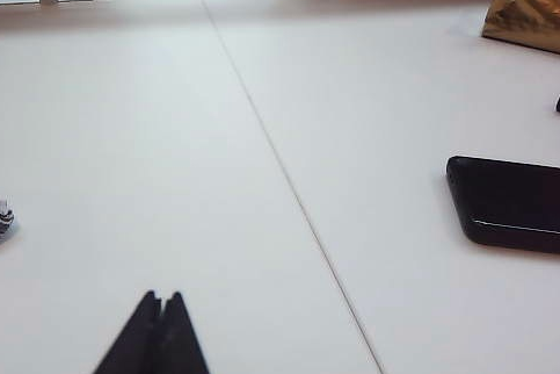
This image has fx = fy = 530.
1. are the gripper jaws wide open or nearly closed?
The jaw tips are nearly closed, with just a narrow gap between them.
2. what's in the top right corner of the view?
shiny gold-brown item, partly cut off
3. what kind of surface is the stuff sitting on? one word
Table
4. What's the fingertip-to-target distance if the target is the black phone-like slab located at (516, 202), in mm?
308 millimeters
